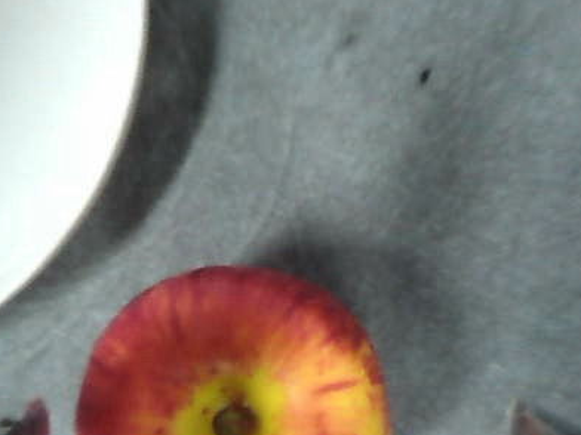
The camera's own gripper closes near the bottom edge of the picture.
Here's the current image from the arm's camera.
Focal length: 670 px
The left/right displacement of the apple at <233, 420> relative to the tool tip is 10 mm to the left.
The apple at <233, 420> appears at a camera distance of 138 mm.
